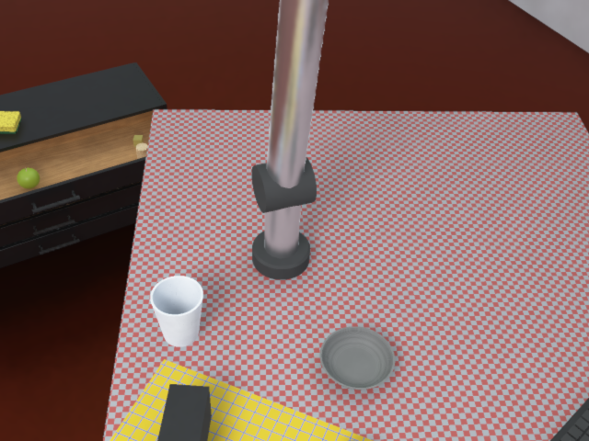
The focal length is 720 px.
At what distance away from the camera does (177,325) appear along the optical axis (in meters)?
1.064

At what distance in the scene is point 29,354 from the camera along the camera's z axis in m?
2.089

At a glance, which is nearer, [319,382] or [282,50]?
[282,50]

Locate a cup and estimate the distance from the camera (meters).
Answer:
[178, 301], 1.125 meters

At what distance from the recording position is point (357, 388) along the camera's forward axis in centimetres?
104.5

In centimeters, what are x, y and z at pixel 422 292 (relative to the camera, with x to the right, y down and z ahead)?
(21.8, 12.3, 121.2)

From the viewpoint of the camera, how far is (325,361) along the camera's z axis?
42.78 inches

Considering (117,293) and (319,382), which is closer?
(319,382)

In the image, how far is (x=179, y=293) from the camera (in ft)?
3.659

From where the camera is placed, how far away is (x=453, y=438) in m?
1.019

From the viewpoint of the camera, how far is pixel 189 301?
112.2cm

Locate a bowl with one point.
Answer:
(357, 357)

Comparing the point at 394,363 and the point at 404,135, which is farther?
the point at 404,135

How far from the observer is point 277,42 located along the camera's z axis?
2.969ft

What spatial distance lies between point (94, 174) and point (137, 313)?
93.9 centimetres

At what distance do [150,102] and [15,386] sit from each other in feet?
3.009

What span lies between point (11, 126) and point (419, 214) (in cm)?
130.0

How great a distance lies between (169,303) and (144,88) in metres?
1.315

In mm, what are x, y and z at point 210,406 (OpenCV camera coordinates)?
(-118, 261, 1006)
